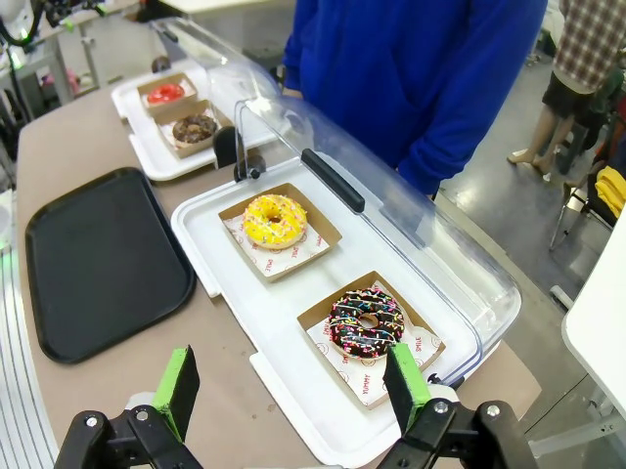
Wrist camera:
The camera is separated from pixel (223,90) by 19.6 in.
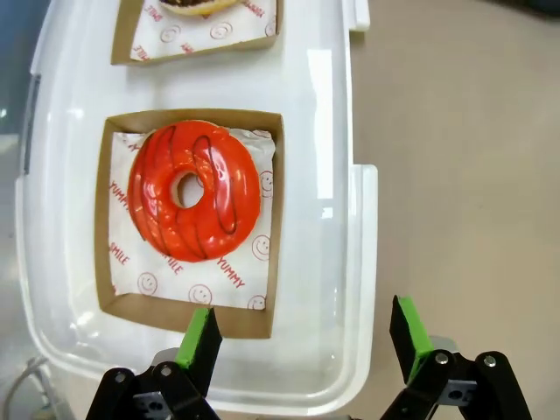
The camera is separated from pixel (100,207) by 8.1 in.
